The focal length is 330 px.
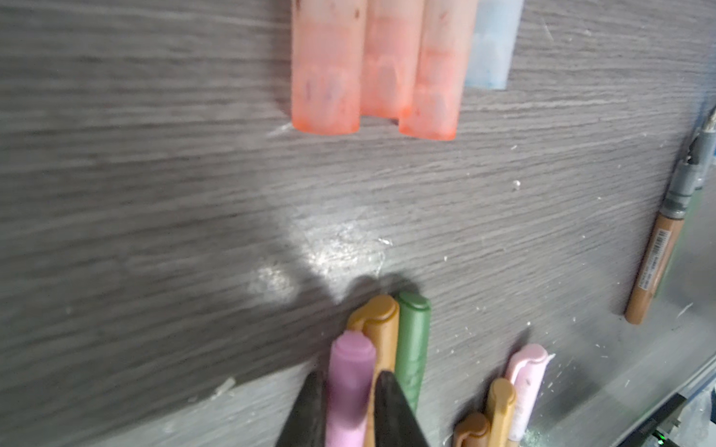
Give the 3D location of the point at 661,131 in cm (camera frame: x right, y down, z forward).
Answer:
(15.9, -4.5, 17.3)

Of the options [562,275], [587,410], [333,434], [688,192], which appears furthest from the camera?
[587,410]

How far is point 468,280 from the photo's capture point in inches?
5.27

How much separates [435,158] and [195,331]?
82mm

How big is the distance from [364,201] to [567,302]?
6.15 inches

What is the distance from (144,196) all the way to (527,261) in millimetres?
150

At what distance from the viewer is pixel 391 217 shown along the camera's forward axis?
10.2 cm

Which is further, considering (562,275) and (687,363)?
(687,363)

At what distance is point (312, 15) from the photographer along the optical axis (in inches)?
2.35

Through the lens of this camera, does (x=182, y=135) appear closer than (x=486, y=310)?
Yes

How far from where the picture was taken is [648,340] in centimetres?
30.2

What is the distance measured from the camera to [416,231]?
0.11 metres

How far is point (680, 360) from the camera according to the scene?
1.312ft

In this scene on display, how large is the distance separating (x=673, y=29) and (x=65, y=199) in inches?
8.83

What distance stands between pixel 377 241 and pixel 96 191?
0.07 meters

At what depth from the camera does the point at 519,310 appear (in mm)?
164

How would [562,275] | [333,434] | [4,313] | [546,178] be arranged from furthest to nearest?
[562,275] → [546,178] → [333,434] → [4,313]

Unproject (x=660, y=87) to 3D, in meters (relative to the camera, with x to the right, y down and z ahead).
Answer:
(0.142, -0.060, 0.155)

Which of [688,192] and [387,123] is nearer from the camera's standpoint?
[387,123]

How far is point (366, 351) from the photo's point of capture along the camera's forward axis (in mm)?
99

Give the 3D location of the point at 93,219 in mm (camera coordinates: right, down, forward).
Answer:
(-53, -1, 64)

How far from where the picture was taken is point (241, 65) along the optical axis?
6.7 cm

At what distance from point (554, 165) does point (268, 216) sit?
117 millimetres
